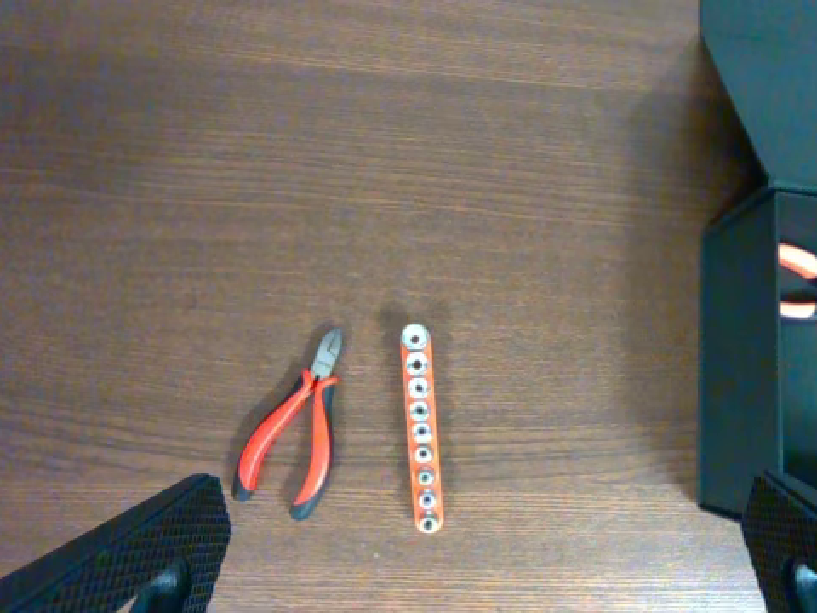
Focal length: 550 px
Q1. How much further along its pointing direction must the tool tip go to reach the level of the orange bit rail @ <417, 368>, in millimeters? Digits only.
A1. 212

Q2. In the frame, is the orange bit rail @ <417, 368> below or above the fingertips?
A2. above

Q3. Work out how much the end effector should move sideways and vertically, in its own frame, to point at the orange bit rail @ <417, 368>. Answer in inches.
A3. 1.7 left, 4.2 down

